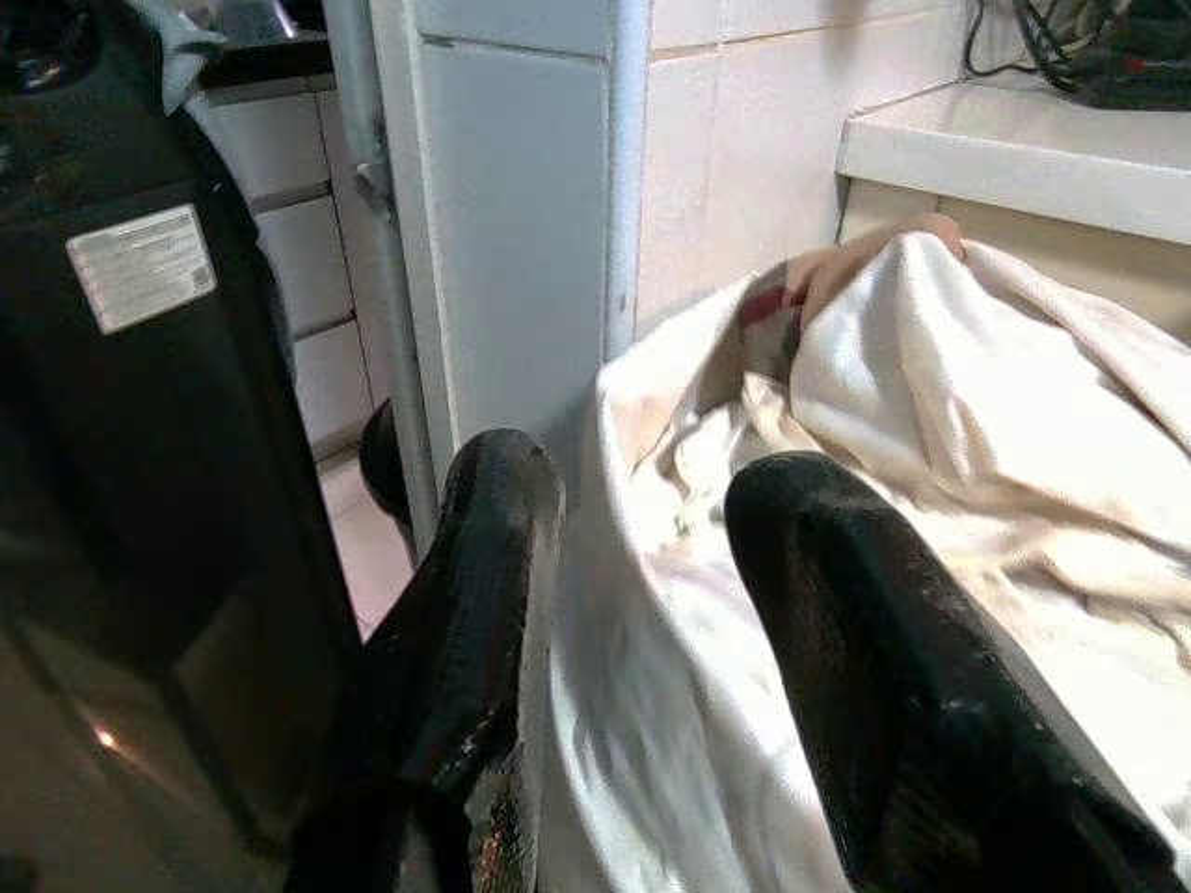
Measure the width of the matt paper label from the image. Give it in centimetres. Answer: Around 6.4 cm across.
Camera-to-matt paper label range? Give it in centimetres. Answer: Estimated at 37.1 cm.
